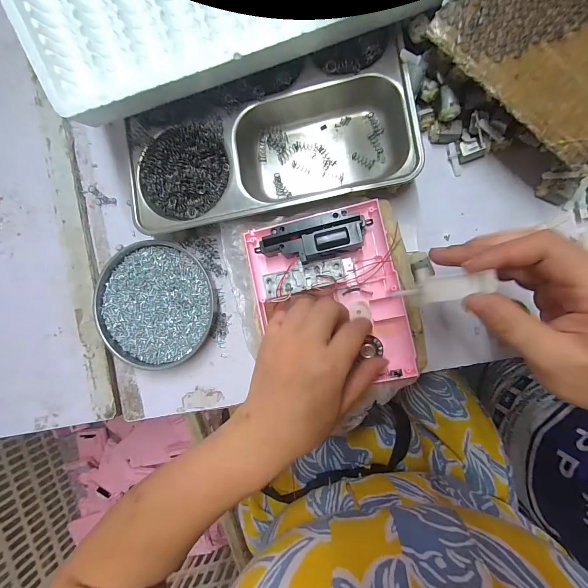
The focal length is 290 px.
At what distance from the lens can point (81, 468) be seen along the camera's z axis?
104.0 cm

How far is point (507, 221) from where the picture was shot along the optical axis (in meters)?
0.290

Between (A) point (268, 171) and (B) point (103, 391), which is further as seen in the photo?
(B) point (103, 391)

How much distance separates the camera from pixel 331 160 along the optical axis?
12.04 inches

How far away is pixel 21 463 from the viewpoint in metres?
0.996

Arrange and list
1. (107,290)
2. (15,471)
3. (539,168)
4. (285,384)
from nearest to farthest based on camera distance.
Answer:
(285,384) < (539,168) < (107,290) < (15,471)

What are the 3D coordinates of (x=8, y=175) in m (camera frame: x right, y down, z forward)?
(-0.392, -0.163, 0.403)

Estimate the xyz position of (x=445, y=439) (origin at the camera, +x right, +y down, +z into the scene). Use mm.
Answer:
(179, 172, 347)

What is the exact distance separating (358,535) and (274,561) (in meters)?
0.060

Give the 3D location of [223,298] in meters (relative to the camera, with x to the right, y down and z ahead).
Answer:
(-0.079, 0.005, 0.330)

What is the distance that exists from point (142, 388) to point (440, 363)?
0.332 metres

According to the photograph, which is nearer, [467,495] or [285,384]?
[285,384]

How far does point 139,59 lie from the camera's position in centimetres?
24.5

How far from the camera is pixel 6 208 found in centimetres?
36.2

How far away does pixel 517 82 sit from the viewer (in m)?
0.228

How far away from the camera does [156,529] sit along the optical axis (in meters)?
0.239

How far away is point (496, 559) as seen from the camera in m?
0.167

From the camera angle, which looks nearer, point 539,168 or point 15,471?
point 539,168

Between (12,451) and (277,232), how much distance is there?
1299 mm

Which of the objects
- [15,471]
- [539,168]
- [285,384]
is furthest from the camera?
[15,471]

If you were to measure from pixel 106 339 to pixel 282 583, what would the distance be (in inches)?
11.00

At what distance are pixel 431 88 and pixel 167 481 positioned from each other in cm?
41.4
